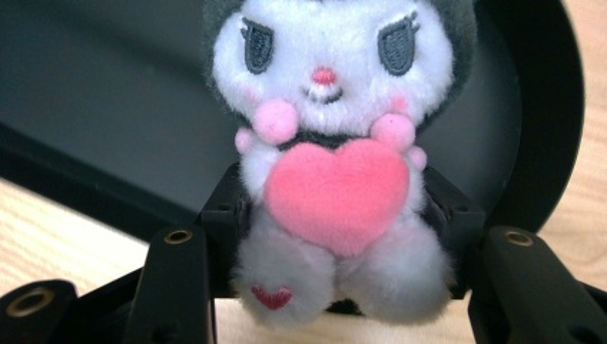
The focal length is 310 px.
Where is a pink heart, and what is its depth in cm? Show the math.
Pixel: (335, 191)
Opposite edges: (280, 160), (395, 217)
Apparent size = sqrt((395 - 280)**2 + (217 - 160)**2) = 128 px
Real size ~ 2.4 cm
Distance from the camera = focal length * real size / apparent size = 310 * 2.4 / 128 = 5.8 cm
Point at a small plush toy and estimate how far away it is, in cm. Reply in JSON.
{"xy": [334, 70], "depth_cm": 5.8}
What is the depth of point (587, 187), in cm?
13.8
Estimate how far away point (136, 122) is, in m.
0.134
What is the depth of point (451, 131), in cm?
13.6
